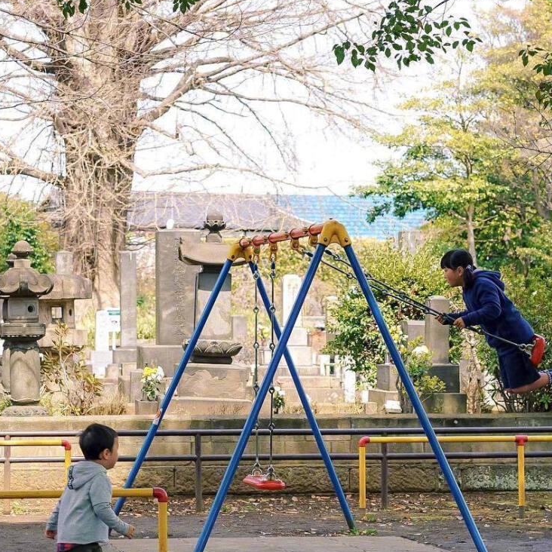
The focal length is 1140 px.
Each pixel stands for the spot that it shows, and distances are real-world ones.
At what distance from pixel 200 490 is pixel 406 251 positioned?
39.3ft

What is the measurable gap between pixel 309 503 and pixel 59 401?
13.1 ft

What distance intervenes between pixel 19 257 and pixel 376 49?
847 cm

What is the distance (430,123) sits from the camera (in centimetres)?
3777

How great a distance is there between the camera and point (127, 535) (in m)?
6.81

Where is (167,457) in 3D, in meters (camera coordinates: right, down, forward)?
(-1.17, 1.95, 12.16)

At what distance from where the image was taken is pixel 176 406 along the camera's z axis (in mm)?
15274

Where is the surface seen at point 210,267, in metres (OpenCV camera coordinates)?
(-0.97, -0.13, 16.68)

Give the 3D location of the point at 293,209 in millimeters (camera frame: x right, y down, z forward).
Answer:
(397, -1489, 25405)

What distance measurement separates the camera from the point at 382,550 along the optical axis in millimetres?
9843

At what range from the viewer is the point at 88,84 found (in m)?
22.3

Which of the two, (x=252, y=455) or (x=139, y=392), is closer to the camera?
(x=252, y=455)

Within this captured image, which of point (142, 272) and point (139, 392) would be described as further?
point (142, 272)

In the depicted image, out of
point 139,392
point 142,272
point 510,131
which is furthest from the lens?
point 142,272

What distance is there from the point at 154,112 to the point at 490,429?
13.1m

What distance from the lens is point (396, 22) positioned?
37.7 feet

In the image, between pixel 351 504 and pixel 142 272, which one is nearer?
pixel 351 504

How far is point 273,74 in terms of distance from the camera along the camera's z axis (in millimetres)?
23323

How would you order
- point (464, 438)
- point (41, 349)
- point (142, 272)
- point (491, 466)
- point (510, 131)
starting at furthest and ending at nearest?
1. point (142, 272)
2. point (510, 131)
3. point (41, 349)
4. point (491, 466)
5. point (464, 438)

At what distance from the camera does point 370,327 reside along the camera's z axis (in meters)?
21.0

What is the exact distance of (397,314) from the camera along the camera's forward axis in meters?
20.5

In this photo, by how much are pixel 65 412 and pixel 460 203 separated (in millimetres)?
24547

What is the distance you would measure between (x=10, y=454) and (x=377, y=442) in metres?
4.47
